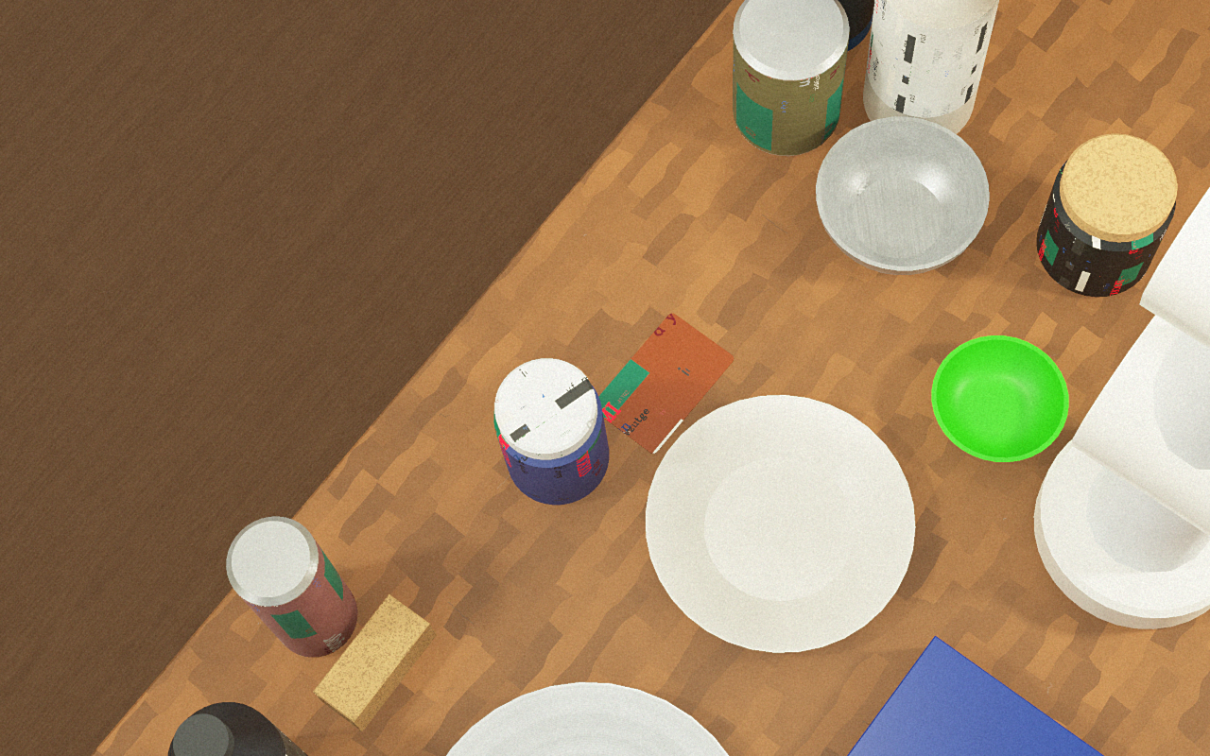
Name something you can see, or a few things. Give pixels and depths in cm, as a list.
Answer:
- card (663, 383): 125.9 cm
- box (375, 662): 117.0 cm

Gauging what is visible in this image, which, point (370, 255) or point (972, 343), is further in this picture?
point (370, 255)

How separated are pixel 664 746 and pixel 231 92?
1394mm

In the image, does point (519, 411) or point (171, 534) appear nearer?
point (519, 411)

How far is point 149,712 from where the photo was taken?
1199 millimetres

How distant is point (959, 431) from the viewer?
4.022ft

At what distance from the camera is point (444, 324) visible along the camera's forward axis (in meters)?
2.204

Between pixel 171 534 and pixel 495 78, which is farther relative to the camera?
pixel 495 78

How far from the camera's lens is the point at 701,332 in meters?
1.271

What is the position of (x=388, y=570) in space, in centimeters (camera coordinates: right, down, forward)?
(-13.8, 12.2, 122.4)

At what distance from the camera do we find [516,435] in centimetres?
114.5

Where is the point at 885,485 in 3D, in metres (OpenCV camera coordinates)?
(0.176, 0.067, 1.209)

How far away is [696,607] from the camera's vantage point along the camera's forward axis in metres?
1.185

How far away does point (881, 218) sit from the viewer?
4.229 ft

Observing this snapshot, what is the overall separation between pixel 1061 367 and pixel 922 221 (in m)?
0.134

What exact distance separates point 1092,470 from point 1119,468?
6.60 inches

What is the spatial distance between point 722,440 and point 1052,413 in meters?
0.210

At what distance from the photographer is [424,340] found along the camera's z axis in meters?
2.198
